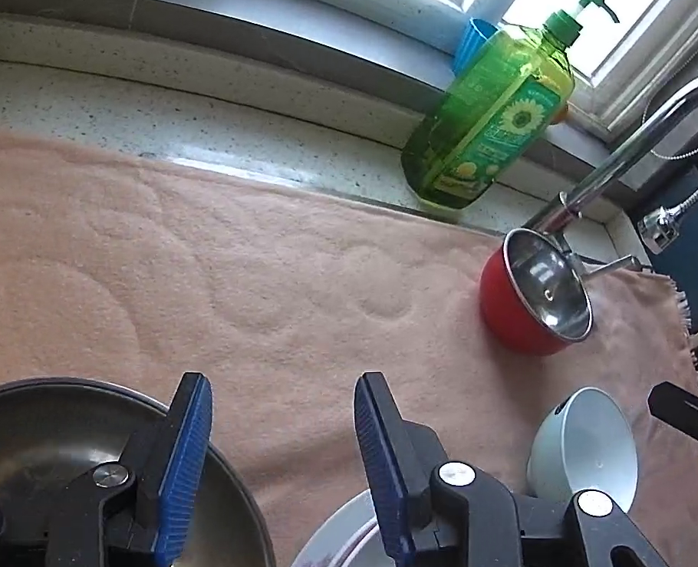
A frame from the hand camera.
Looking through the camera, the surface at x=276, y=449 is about 0.24 m away.
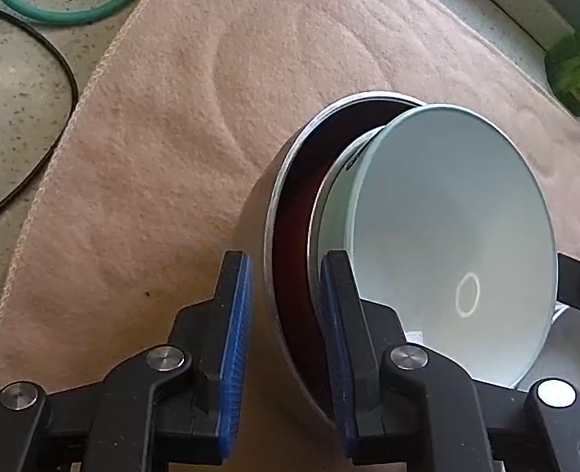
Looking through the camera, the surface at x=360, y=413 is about 0.08 m away.
